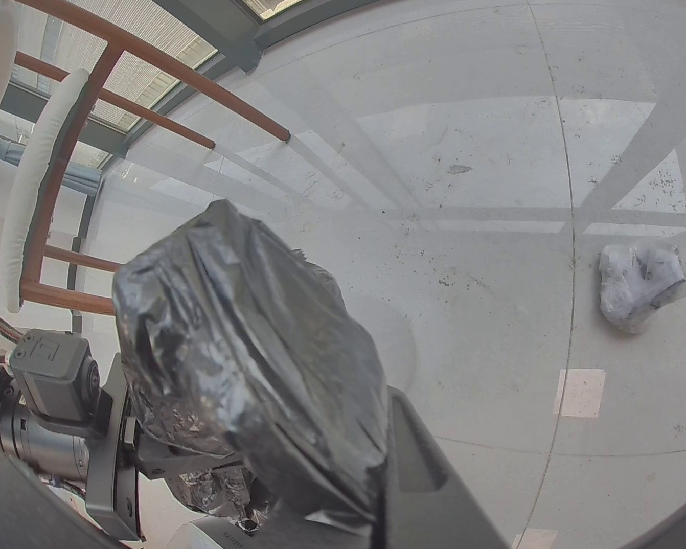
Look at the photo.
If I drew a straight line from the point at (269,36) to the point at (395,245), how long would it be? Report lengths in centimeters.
79.3 cm
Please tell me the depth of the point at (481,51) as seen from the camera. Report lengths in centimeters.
33.6 cm
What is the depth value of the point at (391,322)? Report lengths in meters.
0.388 m
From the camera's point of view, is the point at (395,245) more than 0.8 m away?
No
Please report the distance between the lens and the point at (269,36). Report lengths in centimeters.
62.6 cm
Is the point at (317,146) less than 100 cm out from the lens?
Yes
